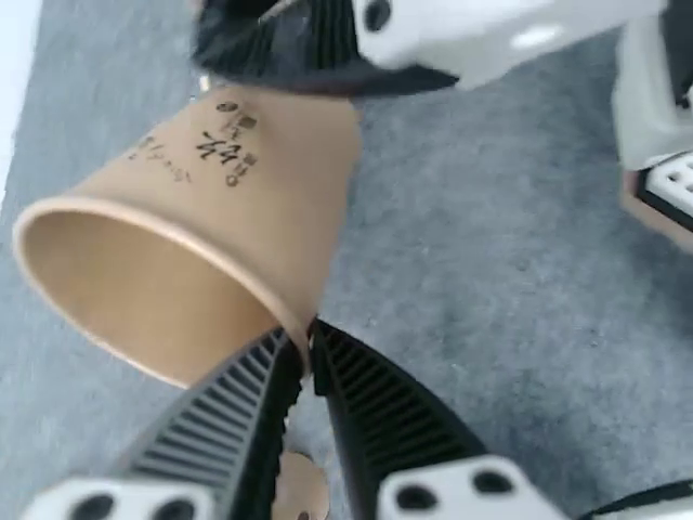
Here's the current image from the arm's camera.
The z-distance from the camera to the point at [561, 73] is 0.253 m.
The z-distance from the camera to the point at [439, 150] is 0.269 m.
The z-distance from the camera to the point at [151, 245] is 0.166 m.
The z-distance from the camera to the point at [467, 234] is 0.265 m.
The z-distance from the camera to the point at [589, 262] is 0.251 m.
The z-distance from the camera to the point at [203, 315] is 0.178 m.
